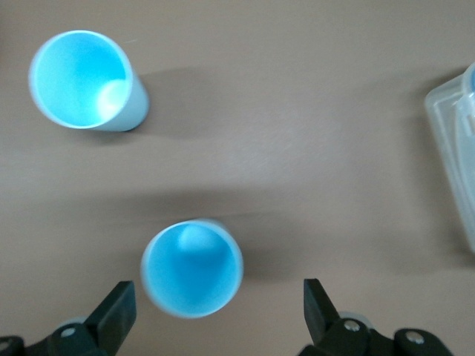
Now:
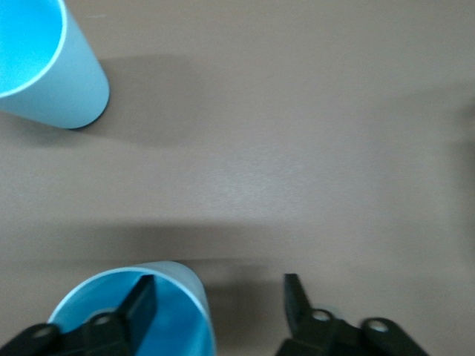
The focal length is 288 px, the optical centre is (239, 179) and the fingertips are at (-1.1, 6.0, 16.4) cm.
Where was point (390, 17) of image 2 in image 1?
[357, 20]
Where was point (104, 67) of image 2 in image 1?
[142, 81]
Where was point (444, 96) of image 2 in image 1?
[400, 82]
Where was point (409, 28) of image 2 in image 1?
[372, 28]
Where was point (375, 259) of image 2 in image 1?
[347, 209]
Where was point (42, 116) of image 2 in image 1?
[111, 128]
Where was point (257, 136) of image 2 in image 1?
[258, 125]
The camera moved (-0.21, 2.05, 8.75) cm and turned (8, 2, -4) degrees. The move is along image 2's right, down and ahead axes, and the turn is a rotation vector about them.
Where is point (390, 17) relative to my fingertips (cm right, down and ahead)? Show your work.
In image 1: (357, 20)
Lens distortion: small
Corrected for the turn = (357, 20) rotated by (-8, -2, 4) degrees = (347, 78)
Shift in y = 78 - 17 = 61 px
Pixels from centre = 78 - 179 = -101 px
Depth = (focal length * move down - pixels from centre * move ahead) / shift = (288 * 2.05 - (-101) * 8.75) / 61 = (590.4 - (-883.75)) / 61 = 1474.15 / 61 = 24.2 cm
Right of the camera ≈ 12.9 cm
Down from the camera ≈ -13.8 cm
Offset = (right, down, depth) - fingertips = (12.9, -13.8, 24.2) - (-1.1, 6.0, 16.4) = (14.0, -19.8, 7.8) cm
Would closing now pinch that exact spot? no
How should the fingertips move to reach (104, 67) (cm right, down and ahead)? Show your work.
In image 1: (142, 81)
Lens distortion: small
Corrected for the turn = (142, 81) rotated by (-8, -2, 4) degrees = (140, 117)
Shift in y = 117 - 67 = 50 px
Pixels from centre = 117 - 179 = -62 px
Depth = (focal length * move down - pixels from centre * move ahead) / shift = (288 * 2.05 - (-62) * 8.75) / 50 = (590.4 - (-542.5)) / 50 = 1132.9 / 50 = 22.7 cm
Right of the camera ≈ -10.7 cm
Down from the camera ≈ -8.9 cm
Offset = (right, down, depth) - fingertips = (-10.7, -8.9, 22.7) - (-1.1, 6.0, 16.4) = (-9.6, -14.9, 6.3) cm
Would closing now pinch that exact spot? no
